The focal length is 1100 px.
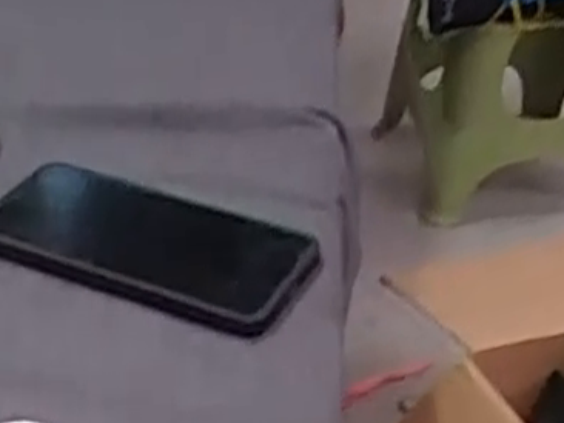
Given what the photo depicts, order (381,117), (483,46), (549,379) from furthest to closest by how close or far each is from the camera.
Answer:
1. (381,117)
2. (483,46)
3. (549,379)

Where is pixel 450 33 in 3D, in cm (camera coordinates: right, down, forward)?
(26.3, -27.9, 178.2)

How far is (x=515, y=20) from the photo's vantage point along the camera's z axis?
5.913 ft

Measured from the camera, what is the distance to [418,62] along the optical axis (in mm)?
2168

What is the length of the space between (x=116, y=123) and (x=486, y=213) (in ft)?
5.176

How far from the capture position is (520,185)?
2.202 meters

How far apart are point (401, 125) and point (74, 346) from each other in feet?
6.346

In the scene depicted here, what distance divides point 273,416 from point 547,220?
1931 millimetres

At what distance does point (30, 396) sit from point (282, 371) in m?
0.111

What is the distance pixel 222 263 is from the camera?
1.754 feet

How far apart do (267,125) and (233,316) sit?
200 millimetres

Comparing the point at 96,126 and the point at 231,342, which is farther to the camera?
the point at 96,126

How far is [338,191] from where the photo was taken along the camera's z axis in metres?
0.607

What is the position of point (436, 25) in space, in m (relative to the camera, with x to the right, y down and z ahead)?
(0.231, -0.280, 1.711)

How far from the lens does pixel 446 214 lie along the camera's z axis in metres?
2.043

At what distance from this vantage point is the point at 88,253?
20.93 inches

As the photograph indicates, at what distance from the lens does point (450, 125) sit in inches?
74.29

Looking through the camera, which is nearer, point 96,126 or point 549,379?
point 96,126

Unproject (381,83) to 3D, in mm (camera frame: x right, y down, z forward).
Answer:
(186, -241, 2133)

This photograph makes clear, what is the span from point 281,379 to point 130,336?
0.071m

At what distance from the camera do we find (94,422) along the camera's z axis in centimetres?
45.2

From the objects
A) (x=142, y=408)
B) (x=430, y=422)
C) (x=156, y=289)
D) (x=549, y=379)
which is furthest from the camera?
(x=549, y=379)
